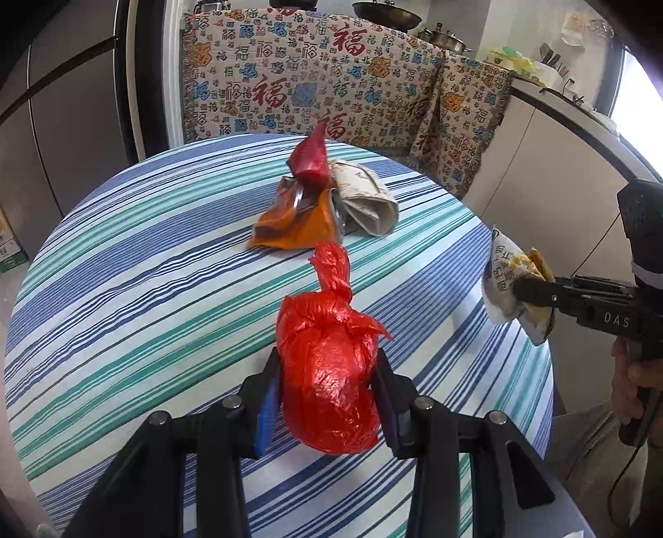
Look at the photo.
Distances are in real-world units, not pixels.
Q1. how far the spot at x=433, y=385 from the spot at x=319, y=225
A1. 158 mm

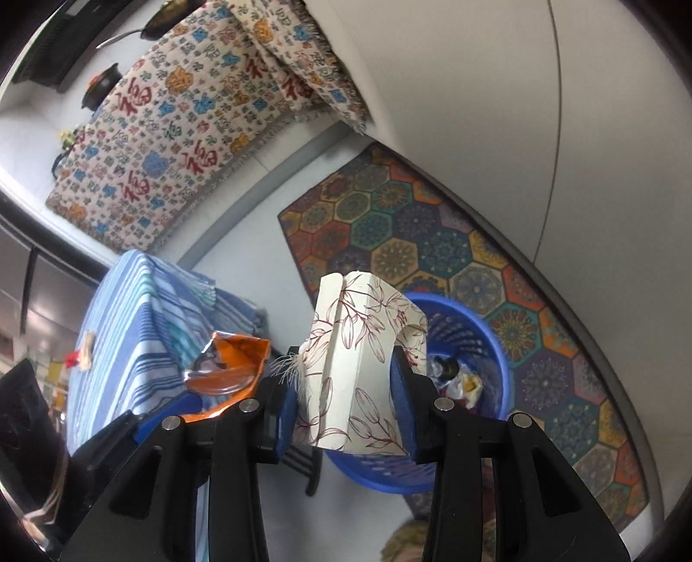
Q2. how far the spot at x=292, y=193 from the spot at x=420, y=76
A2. 757 mm

